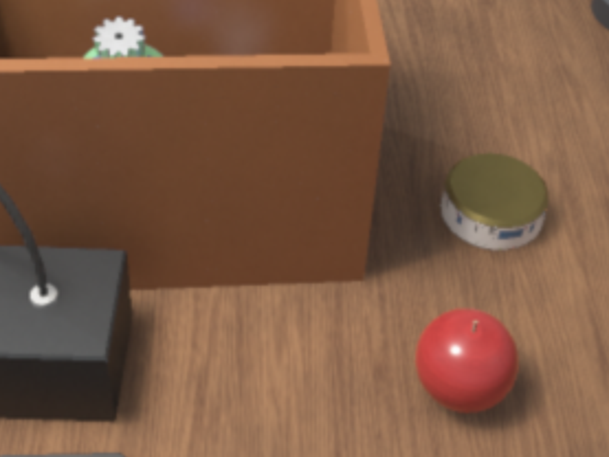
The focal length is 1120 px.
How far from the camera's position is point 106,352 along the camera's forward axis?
0.736 m

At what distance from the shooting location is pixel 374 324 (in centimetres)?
85.5

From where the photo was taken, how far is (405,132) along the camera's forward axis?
3.281 feet

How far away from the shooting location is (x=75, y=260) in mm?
786

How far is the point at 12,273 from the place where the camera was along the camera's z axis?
77.6 cm

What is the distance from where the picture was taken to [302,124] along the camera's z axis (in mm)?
752

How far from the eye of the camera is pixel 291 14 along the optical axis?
91.6 centimetres

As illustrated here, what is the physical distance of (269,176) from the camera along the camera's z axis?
787 mm
